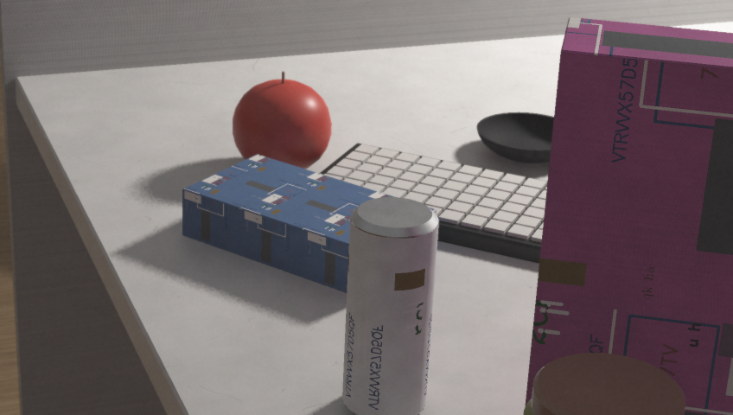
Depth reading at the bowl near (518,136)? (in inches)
Roughly 55.3 inches from the viewpoint.
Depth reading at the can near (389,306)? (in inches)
Roughly 36.1 inches from the viewpoint.
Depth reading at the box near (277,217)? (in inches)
Roughly 44.7 inches from the viewpoint.
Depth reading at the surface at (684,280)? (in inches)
Roughly 31.8 inches from the viewpoint.
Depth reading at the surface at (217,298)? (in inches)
Roughly 43.3 inches from the viewpoint.
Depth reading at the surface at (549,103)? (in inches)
Roughly 59.2 inches from the viewpoint.
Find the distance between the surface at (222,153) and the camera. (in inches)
I'd say 53.1 inches.
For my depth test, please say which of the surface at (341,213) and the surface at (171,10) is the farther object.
The farther one is the surface at (171,10).
